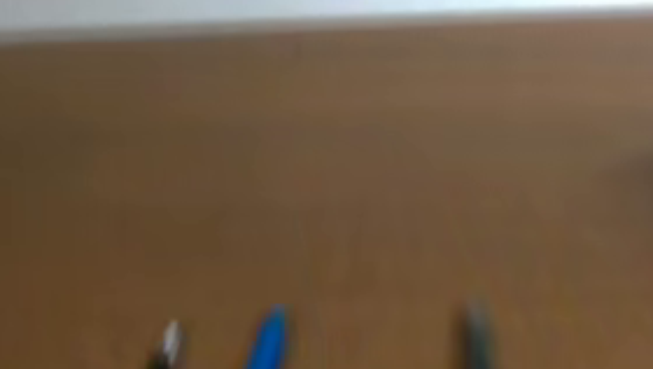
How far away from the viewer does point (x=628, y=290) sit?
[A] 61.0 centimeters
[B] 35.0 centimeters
B
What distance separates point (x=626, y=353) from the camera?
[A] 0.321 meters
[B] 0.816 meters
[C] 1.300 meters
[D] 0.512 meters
A
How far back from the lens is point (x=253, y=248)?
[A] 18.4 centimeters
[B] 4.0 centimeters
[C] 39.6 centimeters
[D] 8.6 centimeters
C
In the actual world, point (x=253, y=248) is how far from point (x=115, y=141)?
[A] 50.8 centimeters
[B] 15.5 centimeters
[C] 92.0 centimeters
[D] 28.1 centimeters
B
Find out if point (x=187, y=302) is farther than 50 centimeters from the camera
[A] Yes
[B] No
B
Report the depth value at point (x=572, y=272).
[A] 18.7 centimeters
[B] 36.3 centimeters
B
